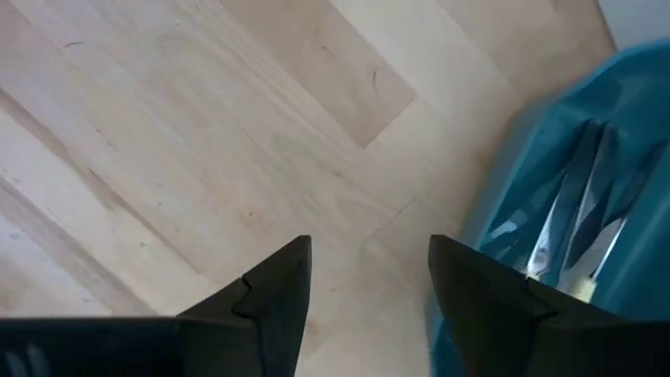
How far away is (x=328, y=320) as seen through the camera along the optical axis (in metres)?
0.238

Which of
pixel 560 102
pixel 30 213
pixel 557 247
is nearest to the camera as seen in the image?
pixel 560 102

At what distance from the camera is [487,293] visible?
0.236 feet

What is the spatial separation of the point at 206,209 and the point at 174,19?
12.2 centimetres

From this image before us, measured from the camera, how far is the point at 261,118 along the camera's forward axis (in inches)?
8.58

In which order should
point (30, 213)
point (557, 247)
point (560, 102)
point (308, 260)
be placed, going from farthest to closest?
point (30, 213) → point (557, 247) → point (560, 102) → point (308, 260)

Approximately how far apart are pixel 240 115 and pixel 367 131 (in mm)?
83

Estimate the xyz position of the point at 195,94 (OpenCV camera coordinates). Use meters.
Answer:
(-0.092, -0.062, 0.217)

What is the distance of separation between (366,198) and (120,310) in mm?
195

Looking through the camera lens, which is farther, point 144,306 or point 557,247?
point 144,306

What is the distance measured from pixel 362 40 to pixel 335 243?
0.131m

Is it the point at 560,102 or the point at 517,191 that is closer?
the point at 560,102

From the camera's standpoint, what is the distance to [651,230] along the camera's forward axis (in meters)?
0.215

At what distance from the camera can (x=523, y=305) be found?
6.2 centimetres

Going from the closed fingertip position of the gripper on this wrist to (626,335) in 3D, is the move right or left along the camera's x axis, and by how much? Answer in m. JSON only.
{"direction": "right", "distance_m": 0.025}

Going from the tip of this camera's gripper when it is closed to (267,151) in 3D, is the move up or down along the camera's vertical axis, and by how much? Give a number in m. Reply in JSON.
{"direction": "up", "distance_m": 0.044}

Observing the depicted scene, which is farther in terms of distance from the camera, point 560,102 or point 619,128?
point 619,128

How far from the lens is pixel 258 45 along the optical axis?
21.1 cm

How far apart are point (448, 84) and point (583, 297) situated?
14.0cm

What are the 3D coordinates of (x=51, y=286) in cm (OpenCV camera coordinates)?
(-20.7, 6.9, 24.2)

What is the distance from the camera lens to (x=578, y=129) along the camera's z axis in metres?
0.199

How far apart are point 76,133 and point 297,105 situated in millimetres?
149

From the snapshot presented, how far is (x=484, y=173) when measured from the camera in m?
0.219

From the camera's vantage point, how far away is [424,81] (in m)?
0.211

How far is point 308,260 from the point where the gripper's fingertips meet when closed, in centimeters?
2.4

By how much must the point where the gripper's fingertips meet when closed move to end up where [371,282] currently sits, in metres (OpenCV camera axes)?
(0.011, 0.044, 0.124)

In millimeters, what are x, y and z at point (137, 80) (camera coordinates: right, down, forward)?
(-130, -71, 216)
